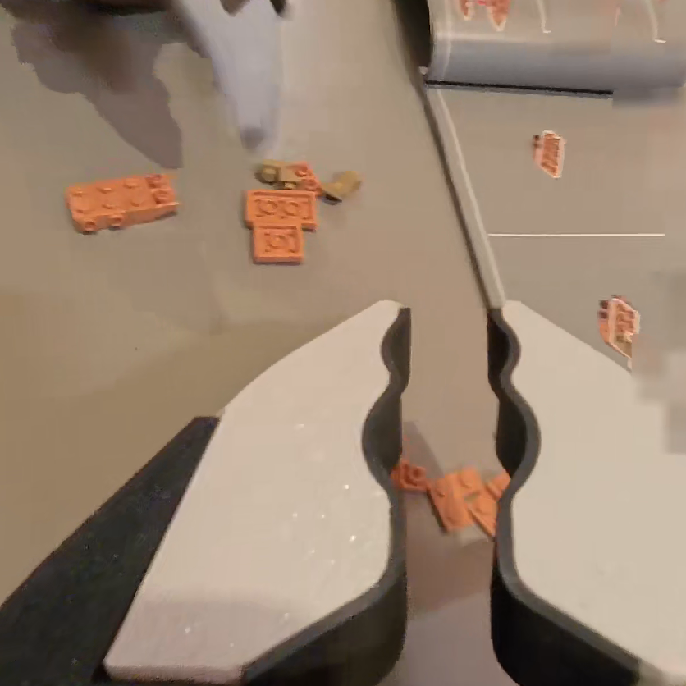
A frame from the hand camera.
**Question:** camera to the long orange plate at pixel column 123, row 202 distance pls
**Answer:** Maybe 0.237 m.

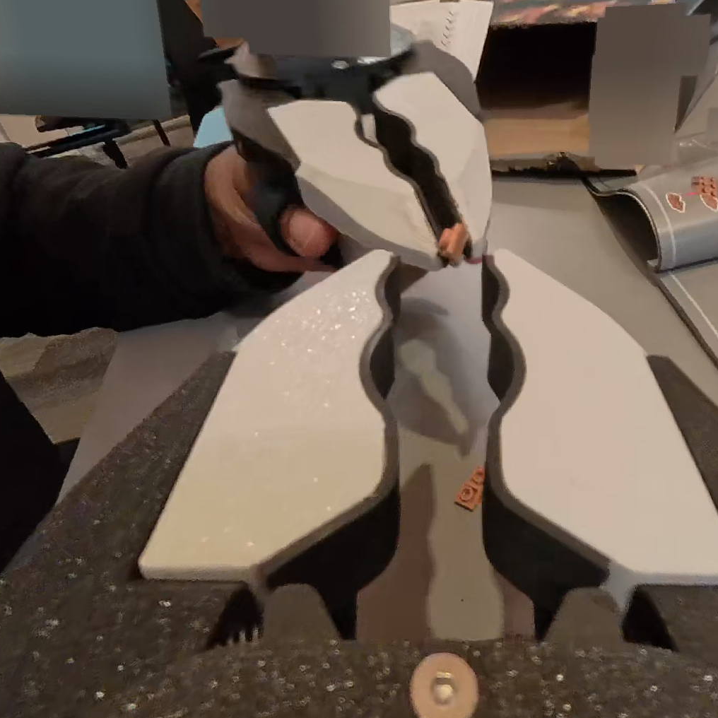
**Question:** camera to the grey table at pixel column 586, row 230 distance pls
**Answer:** Maybe 0.307 m.

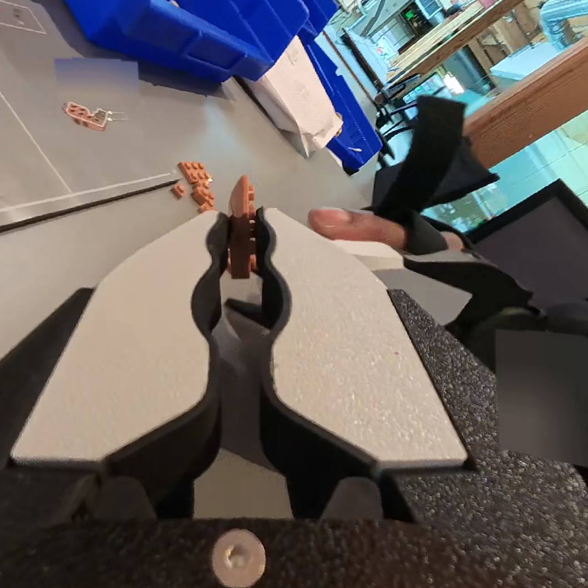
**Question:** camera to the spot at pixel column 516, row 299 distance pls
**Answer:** Maybe 0.204 m.

